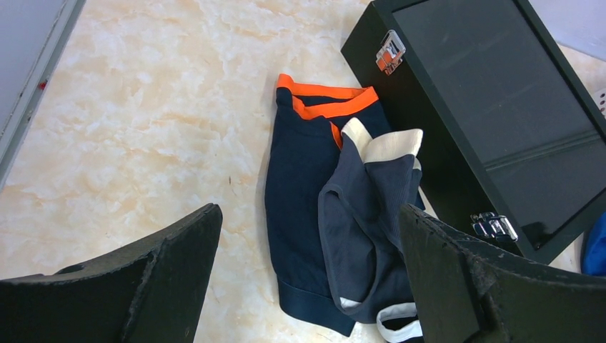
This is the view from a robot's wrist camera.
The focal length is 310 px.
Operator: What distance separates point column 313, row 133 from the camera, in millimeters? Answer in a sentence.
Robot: The estimated depth of point column 313, row 133 from the camera is 373 mm.
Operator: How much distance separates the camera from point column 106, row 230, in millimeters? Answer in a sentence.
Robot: Point column 106, row 230 lies at roughly 315 mm from the camera.
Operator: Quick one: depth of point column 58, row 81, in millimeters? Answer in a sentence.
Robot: The camera sees point column 58, row 81 at a depth of 336 mm.
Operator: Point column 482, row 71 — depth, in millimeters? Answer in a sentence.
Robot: The camera is separated from point column 482, row 71 by 377 mm.
